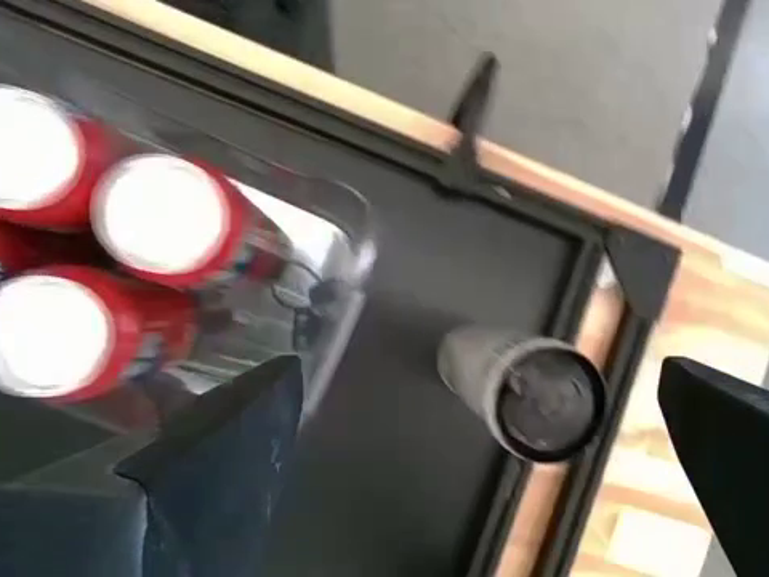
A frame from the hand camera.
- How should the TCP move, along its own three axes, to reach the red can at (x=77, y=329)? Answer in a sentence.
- It's 0.171 m left, 0.041 m down and 0.115 m forward in the gripper's frame.
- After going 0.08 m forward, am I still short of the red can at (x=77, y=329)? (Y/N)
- Y.
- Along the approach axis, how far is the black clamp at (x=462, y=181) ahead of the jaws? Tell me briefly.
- The black clamp at (x=462, y=181) is 0.278 m ahead.
